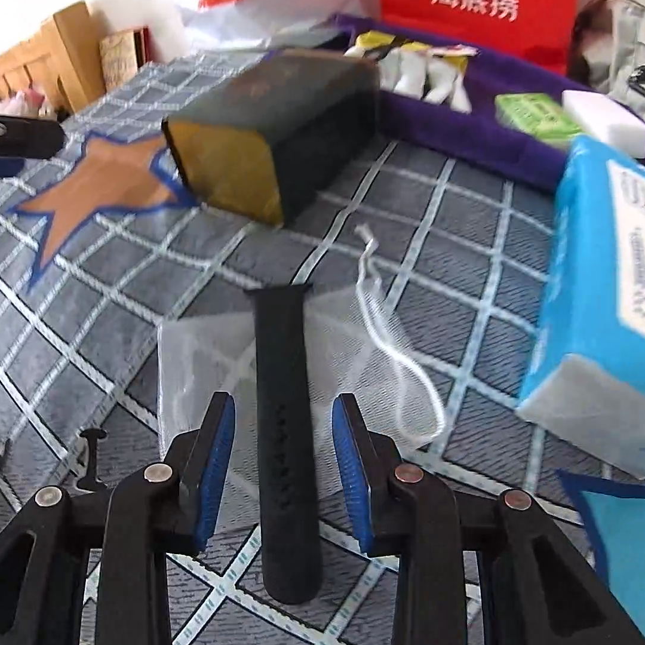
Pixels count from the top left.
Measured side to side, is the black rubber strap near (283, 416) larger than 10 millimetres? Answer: yes
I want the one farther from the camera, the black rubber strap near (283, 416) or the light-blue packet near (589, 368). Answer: the black rubber strap
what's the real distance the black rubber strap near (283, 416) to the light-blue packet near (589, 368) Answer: 4.4 inches
